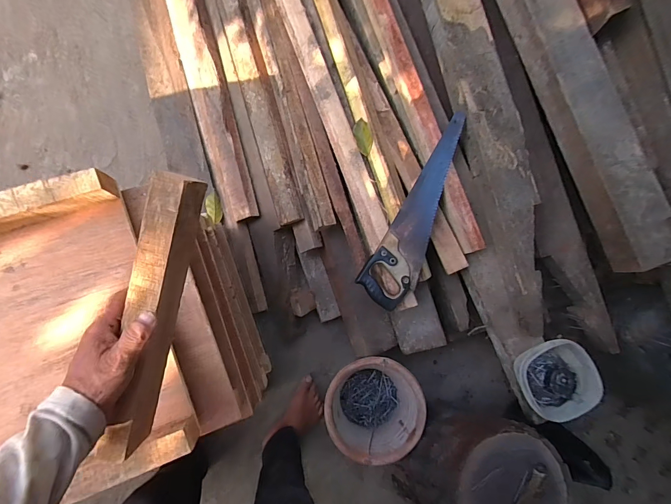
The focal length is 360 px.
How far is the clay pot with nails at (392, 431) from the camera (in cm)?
96.2
